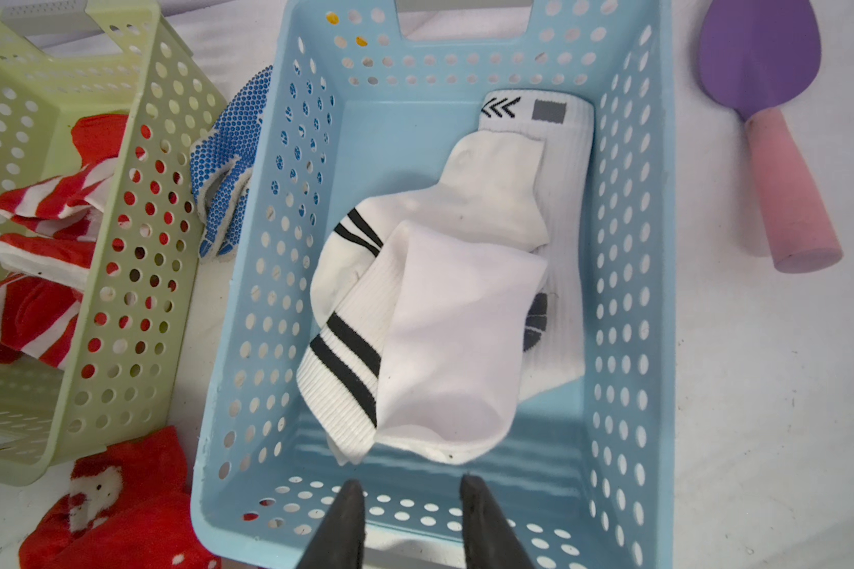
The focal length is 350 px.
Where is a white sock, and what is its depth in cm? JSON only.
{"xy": [547, 116], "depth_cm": 24.0}
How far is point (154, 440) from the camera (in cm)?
25.4
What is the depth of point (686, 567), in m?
0.200
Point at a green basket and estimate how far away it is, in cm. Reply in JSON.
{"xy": [7, 97], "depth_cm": 30.7}
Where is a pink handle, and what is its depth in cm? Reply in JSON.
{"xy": [800, 231], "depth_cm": 18.8}
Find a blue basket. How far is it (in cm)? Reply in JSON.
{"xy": [577, 472], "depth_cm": 21.5}
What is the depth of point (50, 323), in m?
0.272
